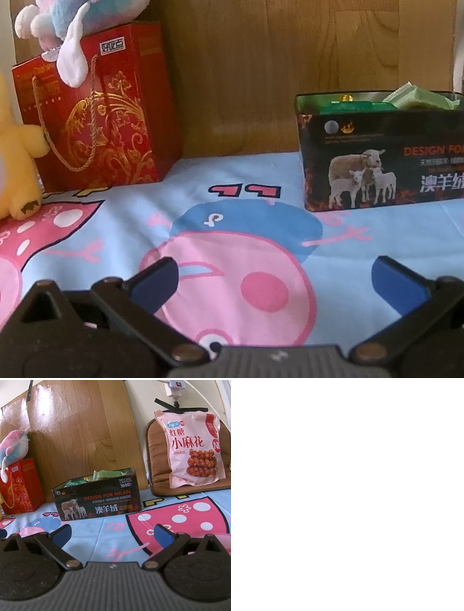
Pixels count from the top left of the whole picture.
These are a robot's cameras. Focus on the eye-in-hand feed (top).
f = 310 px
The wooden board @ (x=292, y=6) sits 342 mm from the camera.
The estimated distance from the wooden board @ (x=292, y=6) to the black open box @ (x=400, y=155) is 251 mm.
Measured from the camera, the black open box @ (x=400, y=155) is 217 mm away.
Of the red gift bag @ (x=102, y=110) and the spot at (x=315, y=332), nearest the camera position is the spot at (x=315, y=332).
